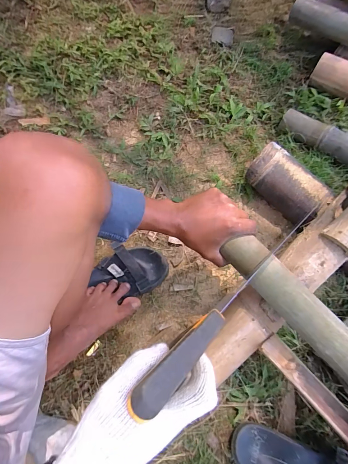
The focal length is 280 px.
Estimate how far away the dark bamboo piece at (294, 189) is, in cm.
62.3
